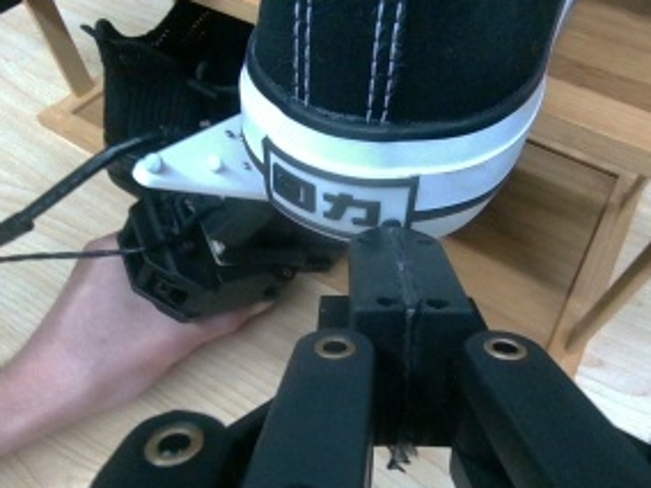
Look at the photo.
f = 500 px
From this vantage point, how far off is the surface at column 379, row 134?
(A) 26.1 cm
(B) 12.6 cm
Answer: B
Guess how far the surface at column 53, row 244 is from the lens.
(A) 4.5 cm
(B) 9.1 cm
(C) 36.9 cm
(D) 18.3 cm
Answer: C
What depth would a depth sensor at the camera report for the surface at column 388, row 198?
(A) 24.9 cm
(B) 13.2 cm
Answer: B
